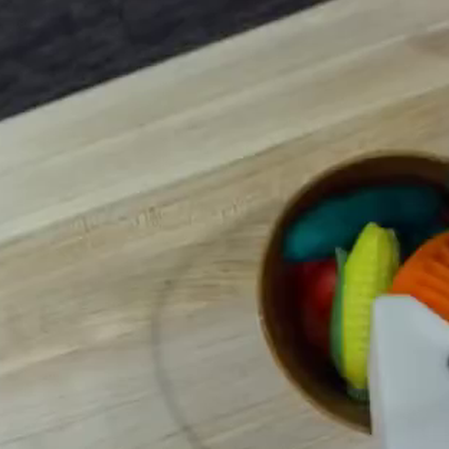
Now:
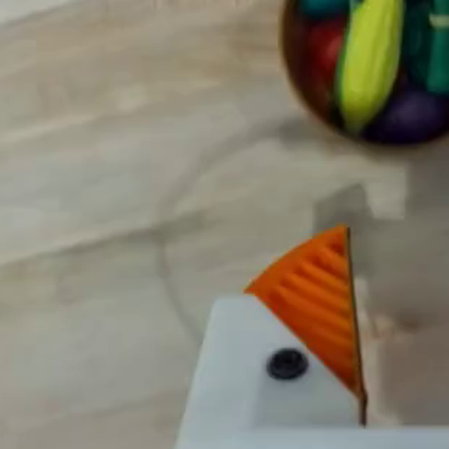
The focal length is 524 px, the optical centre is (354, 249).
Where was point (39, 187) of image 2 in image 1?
[1, 435]
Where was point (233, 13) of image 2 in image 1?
[220, 227]
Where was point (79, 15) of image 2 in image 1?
[57, 238]
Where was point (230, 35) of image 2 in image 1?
[217, 251]
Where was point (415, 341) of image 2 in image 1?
out of view
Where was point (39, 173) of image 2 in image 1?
[3, 417]
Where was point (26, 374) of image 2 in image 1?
out of view
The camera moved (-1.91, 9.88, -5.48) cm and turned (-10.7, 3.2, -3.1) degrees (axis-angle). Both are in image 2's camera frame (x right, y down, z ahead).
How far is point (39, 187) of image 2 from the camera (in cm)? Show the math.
In image 1: (1, 435)
Lens distortion: small
With the camera's turn undone = (1, 435) rotated by (10.7, -3.2, 3.1) degrees = (-33, 316)
Parallax in y = 316 − 187 = 129 px
Pixels from centre = 316 − 249 = 67 px
Depth = (focal length × move down − pixels from centre × move ahead) / parallax = (524 × 9.88 − 67 × (-5.48)) / 129 = (5177.12 − (-367.16)) / 129 = 5544.28 / 129 = 43.0 cm
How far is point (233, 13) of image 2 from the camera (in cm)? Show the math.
In image 1: (220, 227)
Lens distortion: small
With the camera's turn undone = (220, 227) rotated by (10.7, -3.2, 3.1) degrees = (188, 117)
Parallax in y = 117 − 13 = 104 px
Pixels from centre = 117 − 249 = -132 px
Depth = (focal length × move down − pixels from centre × move ahead) / parallax = (524 × 9.88 − (-132) × (-5.48)) / 104 = (5177.12 − 723.36) / 104 = 4453.76 / 104 = 42.8 cm
